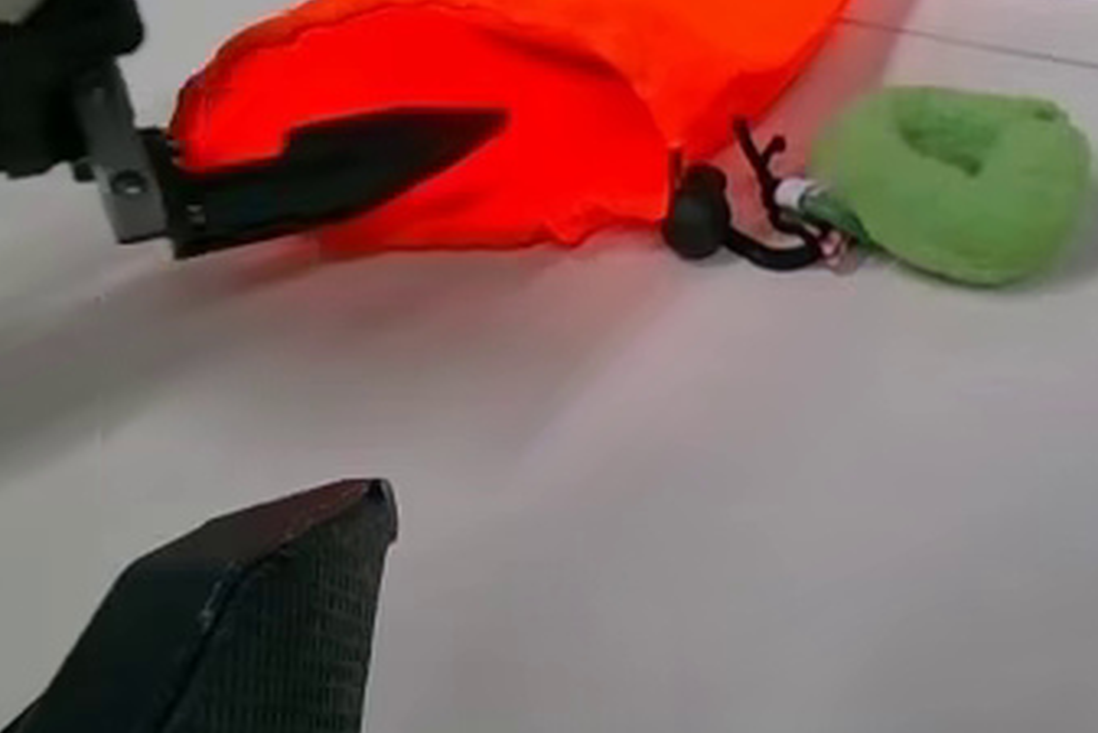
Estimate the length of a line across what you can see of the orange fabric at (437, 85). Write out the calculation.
Actual size ~ 13.9 cm
Endpoints: (182, 96), (801, 71)
Apparent size = sqrt((801 - 182)**2 + (96 - 71)**2) = 620 px
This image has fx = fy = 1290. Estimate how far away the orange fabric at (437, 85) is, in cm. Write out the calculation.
Distance = focal length * actual size / apparent size = 1290 * 13.9 / 620 = 28.9 cm
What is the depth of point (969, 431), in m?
0.22
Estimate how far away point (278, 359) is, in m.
0.26
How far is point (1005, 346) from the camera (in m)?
0.24
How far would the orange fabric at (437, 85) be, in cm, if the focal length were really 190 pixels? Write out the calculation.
Distance = focal length * actual size / apparent size = 190 * 13.9 / 620 = 4.3 cm
